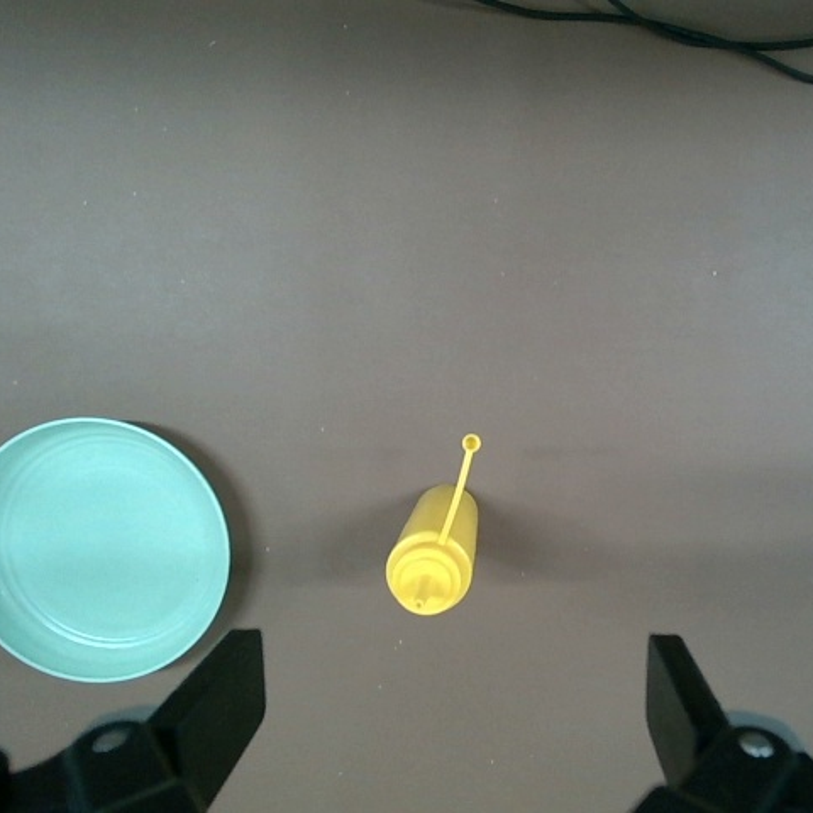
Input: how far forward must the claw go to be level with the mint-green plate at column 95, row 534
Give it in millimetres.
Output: The mint-green plate at column 95, row 534: 327 mm.
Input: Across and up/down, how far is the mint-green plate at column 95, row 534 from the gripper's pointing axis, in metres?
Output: It's 0.30 m left and 0.07 m down.
